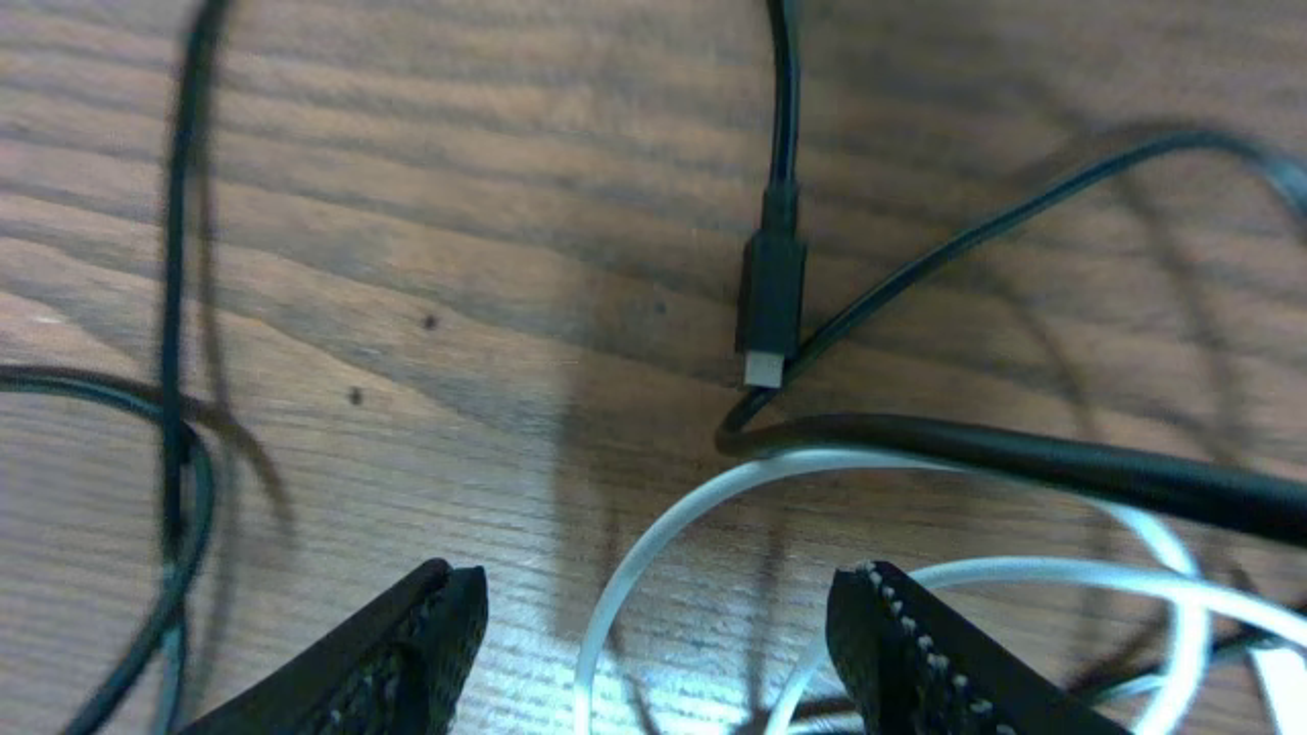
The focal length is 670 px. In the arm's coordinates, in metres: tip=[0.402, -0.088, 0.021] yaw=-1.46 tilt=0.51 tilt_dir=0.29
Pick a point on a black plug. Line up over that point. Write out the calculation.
Black plug: pixel (768, 309)
Going straight down, the gripper lands at: (670, 553)
Gap right in the image ≈ 0.018 m
Gap up in the image ≈ 0.045 m
Image right, in the arm's axes = (cos(yaw), sin(yaw)) = (cos(-1.46), sin(-1.46)) = (0.111, -0.994)
Image up, in the arm's axes = (-sin(yaw), cos(yaw)) = (0.994, 0.111)
Move = gap right * image right + gap up * image up = 0.018 * (0.111, -0.994) + 0.045 * (0.994, 0.111) = (0.047, -0.013) m
Goal = tip + move = (0.402, -0.088) + (0.047, -0.013) = (0.449, -0.101) m
Length of the move = sqrt(0.047^2 + (-0.013)^2) = 0.049 m
Lined up to begin with (within 0.02 m)? 0.049 >= 0.02, so no
